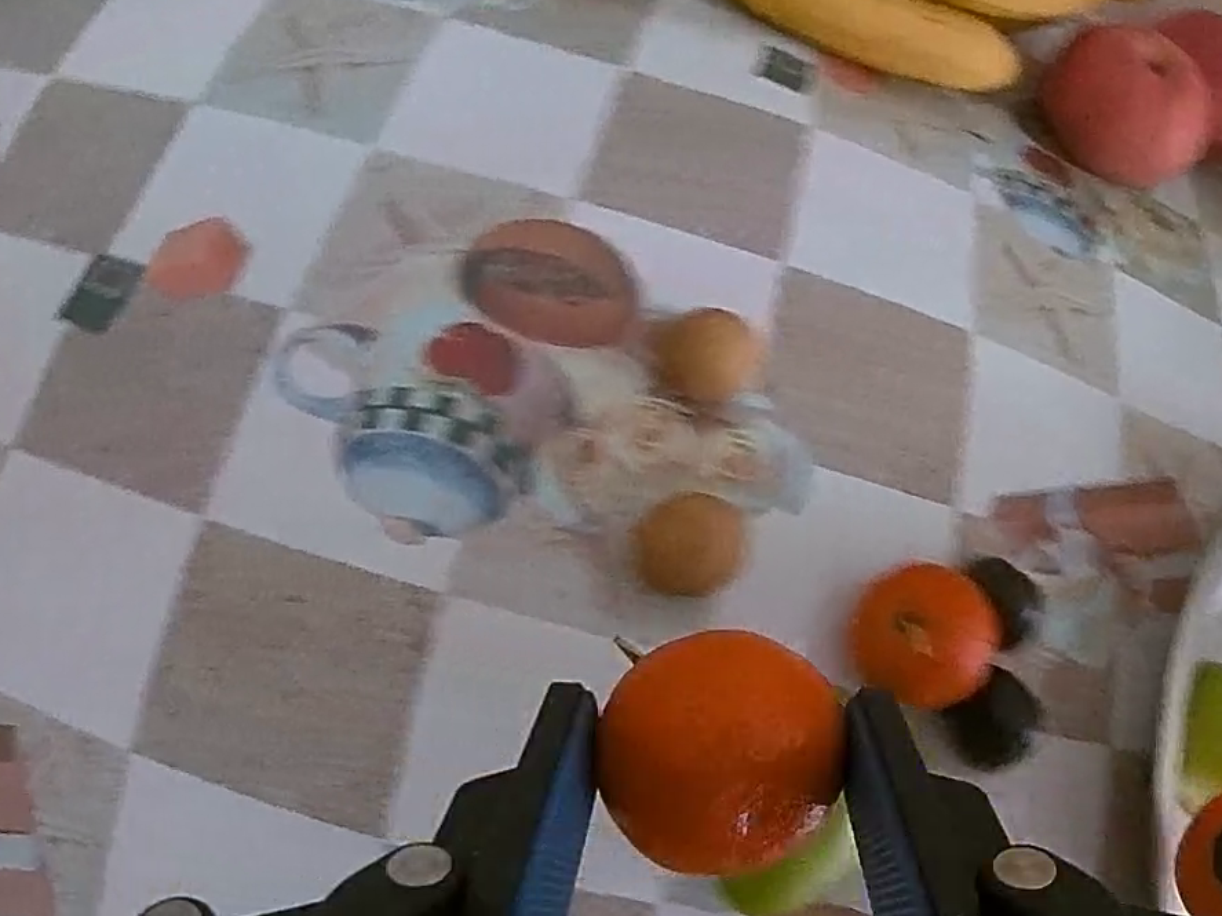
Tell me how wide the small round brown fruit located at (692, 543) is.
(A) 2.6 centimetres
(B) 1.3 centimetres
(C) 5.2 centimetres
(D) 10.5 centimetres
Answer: A
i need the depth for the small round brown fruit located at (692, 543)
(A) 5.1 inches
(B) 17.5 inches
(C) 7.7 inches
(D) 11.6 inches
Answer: C
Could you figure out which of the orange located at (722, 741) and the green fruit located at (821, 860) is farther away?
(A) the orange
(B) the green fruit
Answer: B
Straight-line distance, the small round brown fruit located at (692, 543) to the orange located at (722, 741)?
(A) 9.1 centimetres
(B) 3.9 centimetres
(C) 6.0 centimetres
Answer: A
